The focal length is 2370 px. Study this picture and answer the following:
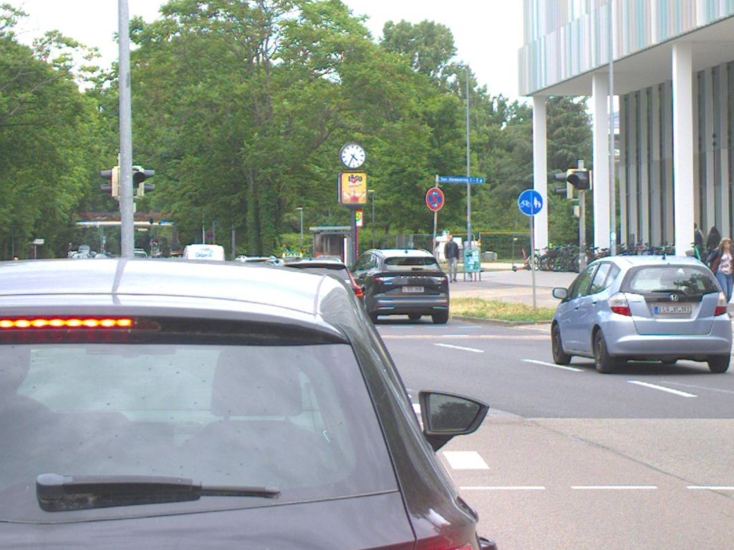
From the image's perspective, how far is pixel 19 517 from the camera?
13.6ft

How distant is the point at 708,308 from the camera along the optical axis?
29061 mm

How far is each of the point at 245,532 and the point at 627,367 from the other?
83.9ft

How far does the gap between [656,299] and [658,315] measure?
20 cm

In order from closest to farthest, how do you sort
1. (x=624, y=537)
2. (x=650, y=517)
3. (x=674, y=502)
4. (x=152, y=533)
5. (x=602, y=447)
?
1. (x=152, y=533)
2. (x=624, y=537)
3. (x=650, y=517)
4. (x=674, y=502)
5. (x=602, y=447)

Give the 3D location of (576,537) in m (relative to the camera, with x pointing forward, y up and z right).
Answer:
(12.29, -1.35, 1.08)

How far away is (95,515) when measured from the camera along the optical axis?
4.06m

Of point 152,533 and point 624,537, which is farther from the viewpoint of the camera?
point 624,537

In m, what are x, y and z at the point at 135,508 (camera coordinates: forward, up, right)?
(4.12, -0.40, -0.40)

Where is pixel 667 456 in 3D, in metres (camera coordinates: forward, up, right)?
(17.31, -1.31, 2.18)

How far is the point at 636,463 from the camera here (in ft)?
55.1

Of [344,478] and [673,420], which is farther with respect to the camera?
[673,420]

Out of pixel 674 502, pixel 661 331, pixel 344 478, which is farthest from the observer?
pixel 661 331

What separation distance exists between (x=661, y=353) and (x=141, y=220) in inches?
595

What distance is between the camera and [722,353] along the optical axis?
1145 inches

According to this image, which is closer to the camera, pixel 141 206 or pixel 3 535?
pixel 3 535

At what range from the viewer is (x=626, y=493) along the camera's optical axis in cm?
1465

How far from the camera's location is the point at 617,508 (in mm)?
13730

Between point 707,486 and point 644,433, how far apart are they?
4.28 m

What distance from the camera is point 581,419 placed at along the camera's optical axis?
69.8ft

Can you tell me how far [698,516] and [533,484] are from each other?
6.73 feet

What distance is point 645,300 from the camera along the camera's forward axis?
29070 millimetres

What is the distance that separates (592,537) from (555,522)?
2.35 feet
